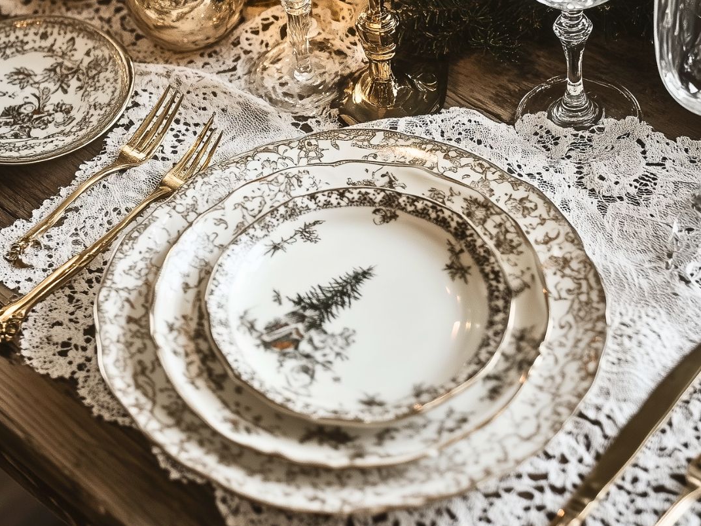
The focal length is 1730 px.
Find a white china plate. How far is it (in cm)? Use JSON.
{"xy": [353, 485], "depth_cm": 86.4}
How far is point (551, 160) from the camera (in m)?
1.05
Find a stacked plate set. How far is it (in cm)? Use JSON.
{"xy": [350, 323], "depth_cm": 93.5}
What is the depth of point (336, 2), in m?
1.22
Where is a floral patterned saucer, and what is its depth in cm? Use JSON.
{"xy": [358, 304], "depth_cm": 94.2}
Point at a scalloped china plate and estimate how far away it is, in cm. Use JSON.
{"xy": [306, 434], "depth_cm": 88.4}
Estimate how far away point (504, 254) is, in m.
0.94
